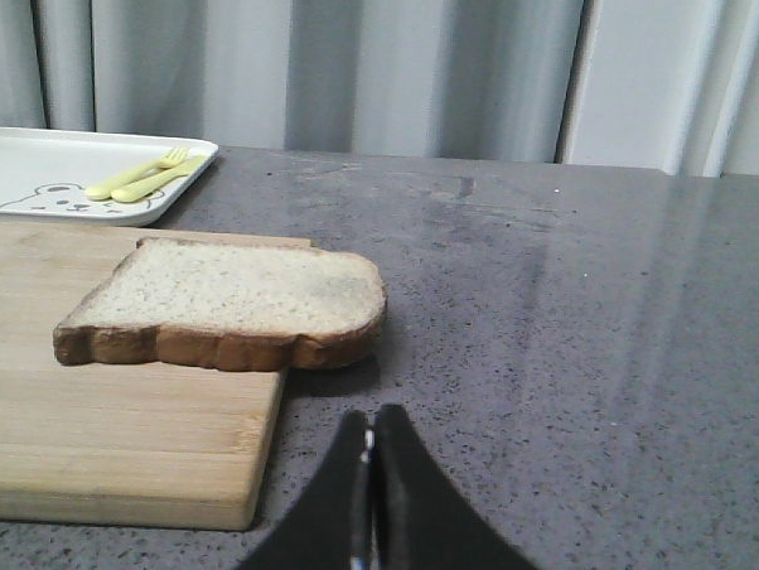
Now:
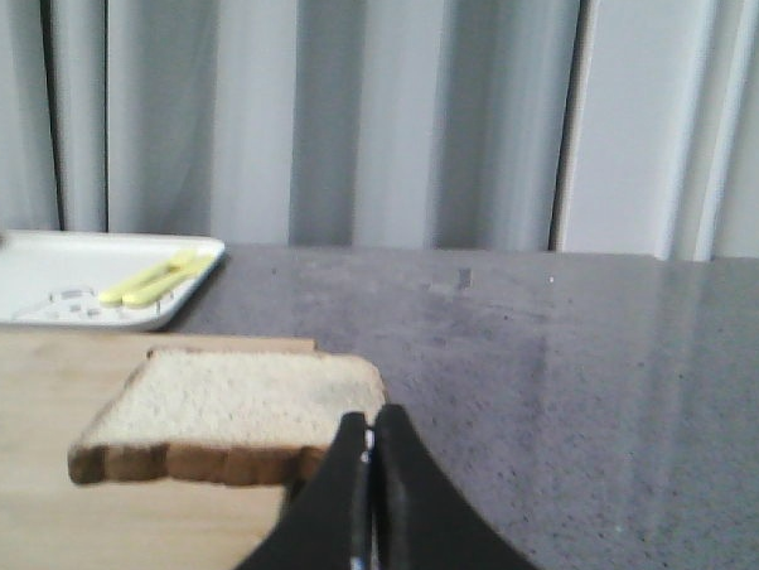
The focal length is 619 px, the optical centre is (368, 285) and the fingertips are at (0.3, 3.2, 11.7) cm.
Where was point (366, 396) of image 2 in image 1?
[364, 291]
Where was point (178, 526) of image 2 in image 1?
[169, 405]
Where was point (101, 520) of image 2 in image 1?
[88, 397]
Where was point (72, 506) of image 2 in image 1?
[58, 383]
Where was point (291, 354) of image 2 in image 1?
[287, 250]
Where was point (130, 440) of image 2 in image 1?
[118, 324]
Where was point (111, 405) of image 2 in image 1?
[99, 290]
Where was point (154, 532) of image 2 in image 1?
[143, 410]
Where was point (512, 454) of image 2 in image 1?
[510, 353]
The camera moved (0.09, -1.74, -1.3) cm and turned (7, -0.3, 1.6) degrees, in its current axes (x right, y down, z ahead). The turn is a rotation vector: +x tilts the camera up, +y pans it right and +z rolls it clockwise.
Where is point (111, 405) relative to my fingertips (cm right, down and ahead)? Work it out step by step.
Match in image 1: (99, 290)
Lens distortion: small
Without the rotation = (99, 290) rotated by (-7, 0.3, -1.6) degrees = (102, 374)
Disparity in y = 374 - 405 = -31 px
Pixels from centre = 374 - 285 = 89 px
Depth = (focal length * move down - pixels from centre * move ahead) / disparity = (619 * (-1.74) - 89 * (-1.3)) / (-31) = (-1077.06 - (-115.7)) / (-31) = -961.36 / (-31) = 31.0 cm
Right of the camera = (x - centre x) * depth / focal length = (111 - 368) * 31.0 / 619 = -12.9 cm
Down from the camera = (y - centre y) * depth / focal length = (405 - 285) * 31.0 / 619 = 6.0 cm
From the fingertips = (right, down, depth) - fingertips = (-12.9, 6.0, 31.0) - (0.3, 3.2, 11.7) = (-13.2, 2.8, 19.3) cm
If I closed now, would that point be between the fingertips? no
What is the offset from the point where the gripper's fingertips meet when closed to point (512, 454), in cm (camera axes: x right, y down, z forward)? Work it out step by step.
Match in image 1: (510, 353)
Lens distortion: small
Without the rotation = (510, 353) rotated by (-7, 0.3, -1.6) degrees = (519, 427)
Disparity in y = 427 - 454 = -27 px
Pixels from centre = 427 - 285 = 142 px
Depth = (focal length * move down - pixels from centre * move ahead) / disparity = (619 * (-1.74) - 142 * (-1.3)) / (-27) = (-1077.06 - (-184.6)) / (-27) = -892.46 / (-27) = 33.1 cm
Right of the camera = (x - centre x) * depth / focal length = (512 - 368) * 33.1 / 619 = 7.7 cm
Down from the camera = (y - centre y) * depth / focal length = (454 - 285) * 33.1 / 619 = 9.0 cm
From the fingertips = (right, down, depth) - fingertips = (7.7, 9.0, 33.1) - (0.3, 3.2, 11.7) = (7.4, 5.8, 21.4) cm
If I closed now, would that point be between the fingertips? no
